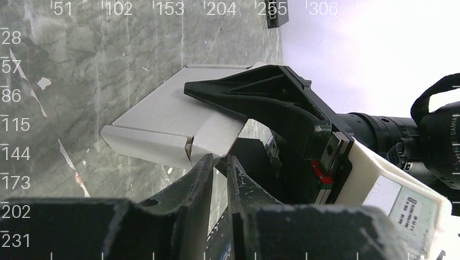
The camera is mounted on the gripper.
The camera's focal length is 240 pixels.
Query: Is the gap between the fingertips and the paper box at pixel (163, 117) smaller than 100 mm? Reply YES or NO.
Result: YES
